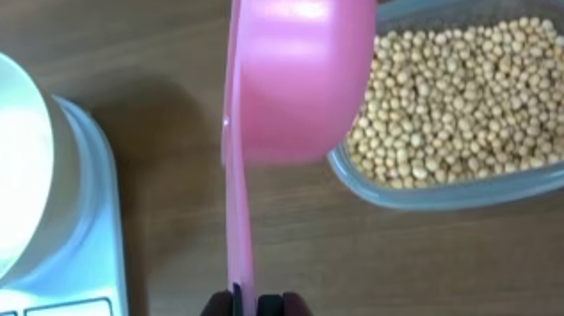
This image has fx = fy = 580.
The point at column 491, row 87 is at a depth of 34.3 cm.
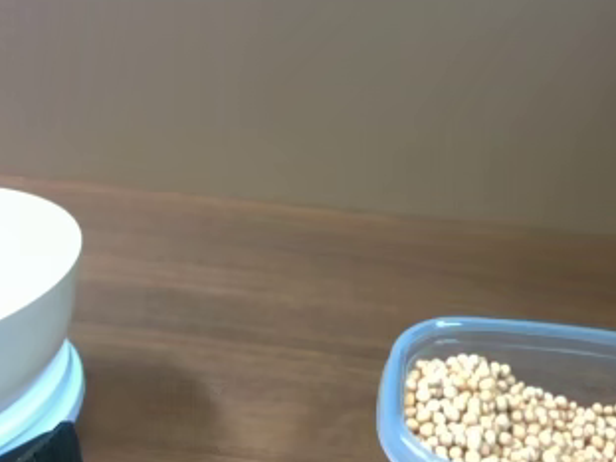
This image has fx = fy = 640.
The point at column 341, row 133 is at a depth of 60.7 cm.
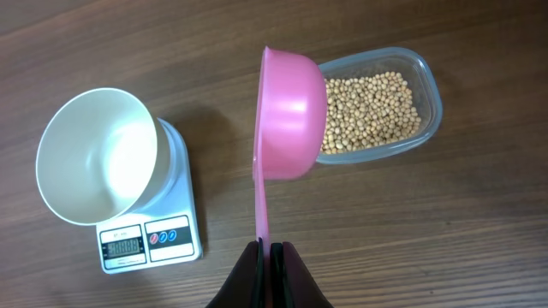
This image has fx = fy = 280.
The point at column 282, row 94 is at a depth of 12.0 cm.
